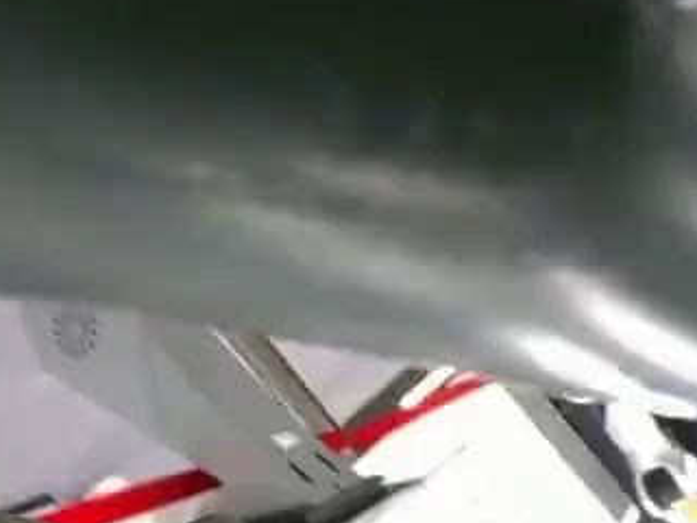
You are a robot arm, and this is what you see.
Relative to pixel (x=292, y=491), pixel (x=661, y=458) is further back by forty-one centimetres.
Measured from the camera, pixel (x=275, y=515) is one hundred forty-three centimetres away.
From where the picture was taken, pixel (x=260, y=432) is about one hundred forty-seven centimetres away.
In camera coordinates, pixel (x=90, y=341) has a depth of one hundred fifty-two centimetres.
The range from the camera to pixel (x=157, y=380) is one hundred forty-seven centimetres.
